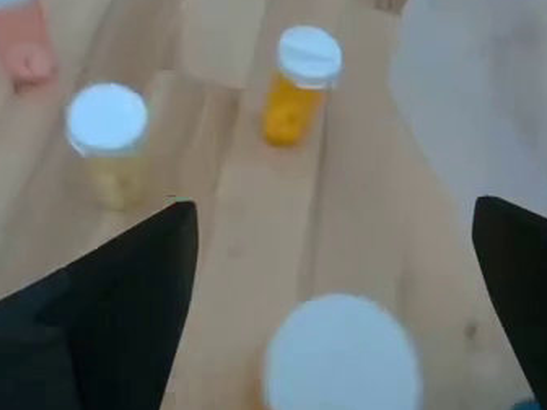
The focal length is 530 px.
The off-center distance of the white cap at x=108, y=108 from the gripper centerline is 71 millimetres to the left.
The gripper-frame move from the fingertips to the yellow-pill bottle at x=306, y=46 is 2 millimetres to the left, 15 millimetres up and 114 millimetres forward.
The TCP, moving up or down in the tool frame to center on the white cap at x=108, y=108, needs to go 1 millimetre up.
